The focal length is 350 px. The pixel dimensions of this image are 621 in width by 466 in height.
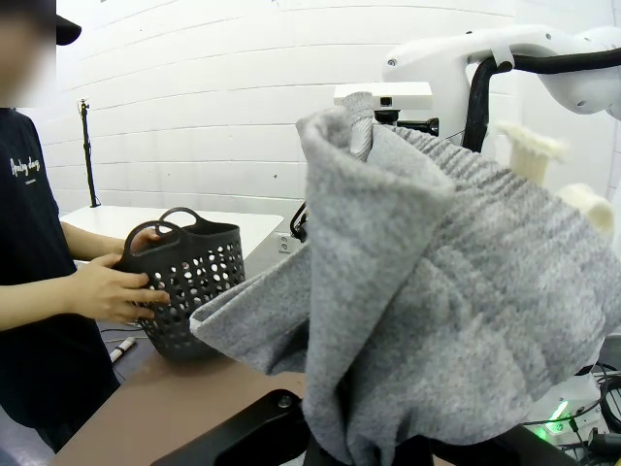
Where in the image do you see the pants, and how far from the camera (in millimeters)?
[456, 282], 70 millimeters

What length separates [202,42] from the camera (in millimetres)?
1652

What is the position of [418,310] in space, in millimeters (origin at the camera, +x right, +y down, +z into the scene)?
(23, 15, 70)

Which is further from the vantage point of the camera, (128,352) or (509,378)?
(128,352)

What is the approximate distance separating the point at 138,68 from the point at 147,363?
1.887m

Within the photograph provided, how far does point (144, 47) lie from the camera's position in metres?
1.729

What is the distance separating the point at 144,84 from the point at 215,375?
1884 millimetres

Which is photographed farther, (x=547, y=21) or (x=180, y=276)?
(x=547, y=21)

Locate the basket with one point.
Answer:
(189, 282)

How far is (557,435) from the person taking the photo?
1.643 ft

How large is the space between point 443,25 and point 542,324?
1758 mm

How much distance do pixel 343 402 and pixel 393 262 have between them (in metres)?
0.038

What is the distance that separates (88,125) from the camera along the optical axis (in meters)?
2.000

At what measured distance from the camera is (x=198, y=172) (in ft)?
6.244

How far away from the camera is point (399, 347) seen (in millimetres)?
72

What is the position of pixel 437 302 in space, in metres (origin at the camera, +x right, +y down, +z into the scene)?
(0.026, 0.013, 0.068)

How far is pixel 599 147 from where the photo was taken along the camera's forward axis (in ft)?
4.234

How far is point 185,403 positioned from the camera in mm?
511

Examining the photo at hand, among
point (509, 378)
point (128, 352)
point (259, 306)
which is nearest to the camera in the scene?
point (509, 378)
